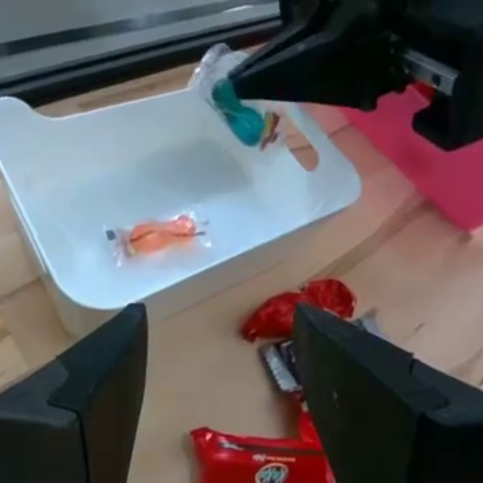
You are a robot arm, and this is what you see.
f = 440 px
To line up with the gripper, should the red-wrapped bars near (x=277, y=314) travel right or left across the picture? Left
For the gripper to back away from the candy near (x=243, y=118), is the correct image-space direction up or down? Down
if the gripper stays where it is, does the candy near (x=243, y=118) have to go left to line up with it? Yes
If someone slid the candy near (x=243, y=118) over to the red-wrapped bars near (x=277, y=314), would it travel up or down in the frame? Down
